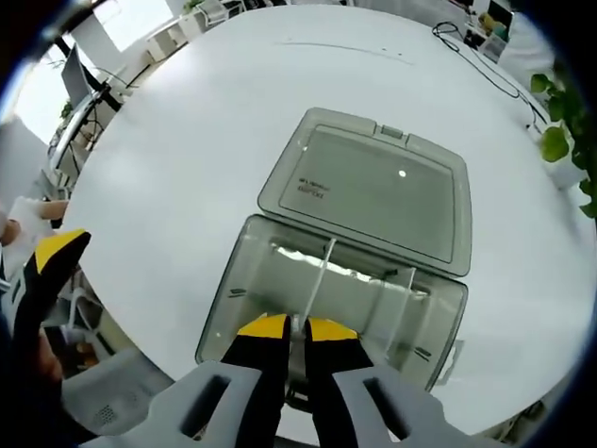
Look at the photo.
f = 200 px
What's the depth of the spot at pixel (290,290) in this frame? 15.1 cm
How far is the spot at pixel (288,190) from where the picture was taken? 14.6 cm
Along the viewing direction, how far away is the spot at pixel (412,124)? 18.7 cm
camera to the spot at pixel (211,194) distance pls 18.7 cm
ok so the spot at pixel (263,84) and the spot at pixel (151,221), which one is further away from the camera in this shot the spot at pixel (263,84)
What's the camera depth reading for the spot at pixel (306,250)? 15.7 cm
